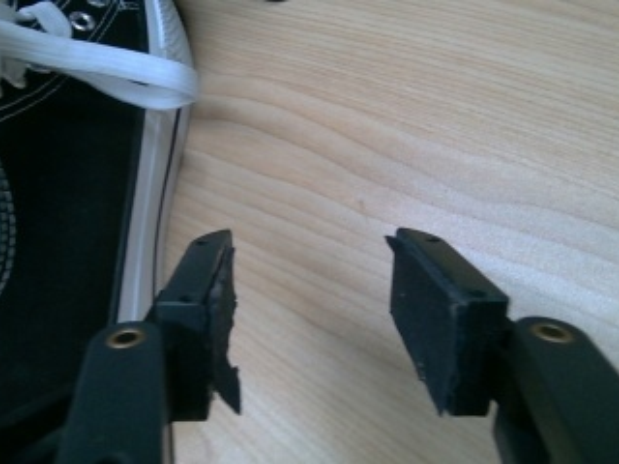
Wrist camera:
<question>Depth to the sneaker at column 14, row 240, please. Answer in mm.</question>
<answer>110 millimeters</answer>
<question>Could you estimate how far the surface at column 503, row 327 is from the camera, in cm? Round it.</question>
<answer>7 centimeters</answer>
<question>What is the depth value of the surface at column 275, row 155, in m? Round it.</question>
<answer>0.18 meters</answer>
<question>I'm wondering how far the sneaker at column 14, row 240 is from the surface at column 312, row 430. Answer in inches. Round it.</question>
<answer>4 inches</answer>
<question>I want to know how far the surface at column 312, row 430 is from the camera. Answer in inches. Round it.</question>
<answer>5 inches</answer>
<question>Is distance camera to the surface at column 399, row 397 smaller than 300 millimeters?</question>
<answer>Yes</answer>
